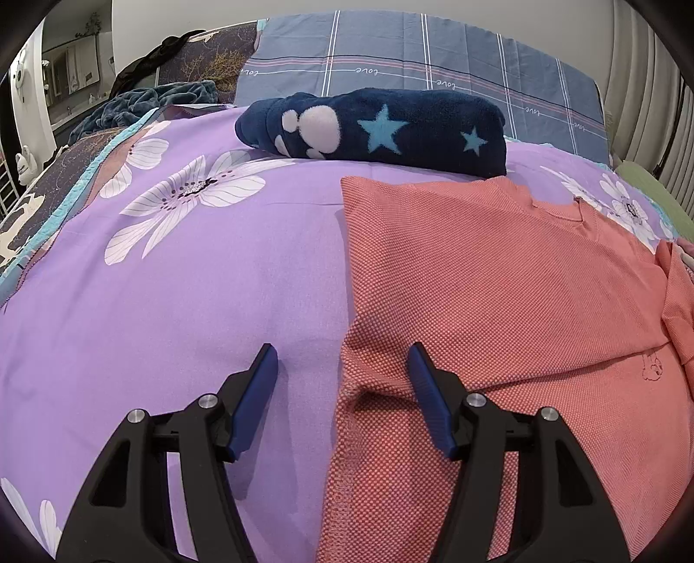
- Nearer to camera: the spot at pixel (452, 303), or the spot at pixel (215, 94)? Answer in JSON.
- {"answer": "spot at pixel (452, 303)"}
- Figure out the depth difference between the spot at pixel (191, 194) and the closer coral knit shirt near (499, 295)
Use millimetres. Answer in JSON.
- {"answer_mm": 133}
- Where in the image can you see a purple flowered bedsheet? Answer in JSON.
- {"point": [195, 303]}
